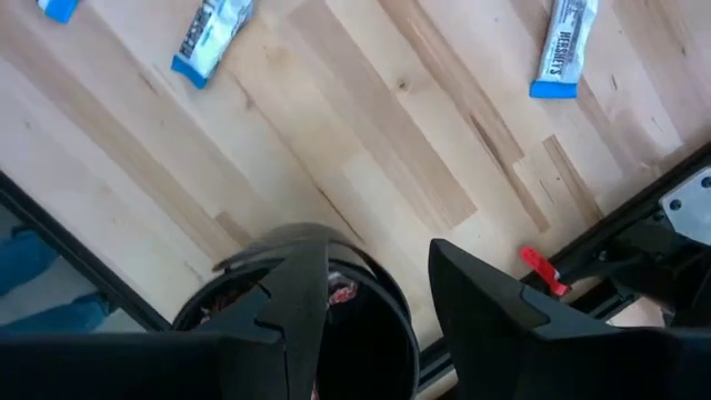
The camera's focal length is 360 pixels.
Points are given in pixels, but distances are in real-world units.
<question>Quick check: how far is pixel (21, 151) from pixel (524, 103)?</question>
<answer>39.8 cm</answer>
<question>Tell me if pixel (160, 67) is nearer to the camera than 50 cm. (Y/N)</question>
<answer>Y</answer>
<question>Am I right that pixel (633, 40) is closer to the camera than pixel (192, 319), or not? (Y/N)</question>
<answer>N</answer>
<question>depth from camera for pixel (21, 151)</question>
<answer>27.6 cm</answer>
